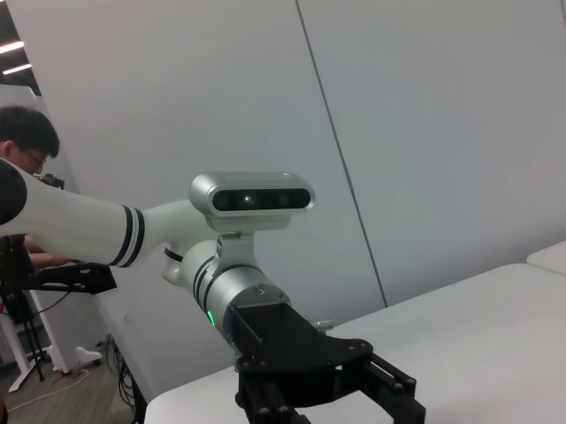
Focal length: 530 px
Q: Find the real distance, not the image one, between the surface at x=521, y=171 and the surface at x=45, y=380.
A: That's roughly 2946 millimeters.
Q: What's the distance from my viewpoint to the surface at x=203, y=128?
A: Looks like 778 millimeters.
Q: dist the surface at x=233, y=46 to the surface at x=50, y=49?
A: Close to 249 millimeters.
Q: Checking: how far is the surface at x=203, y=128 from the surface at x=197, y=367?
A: Close to 369 millimeters.
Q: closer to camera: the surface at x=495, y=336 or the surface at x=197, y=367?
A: It looks like the surface at x=495, y=336 is nearer.
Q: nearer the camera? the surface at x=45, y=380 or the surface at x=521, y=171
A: The surface at x=521, y=171, it seems.
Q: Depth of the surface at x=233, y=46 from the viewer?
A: Somewhere near 762 millimeters.
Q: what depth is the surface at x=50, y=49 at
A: 740 millimeters.
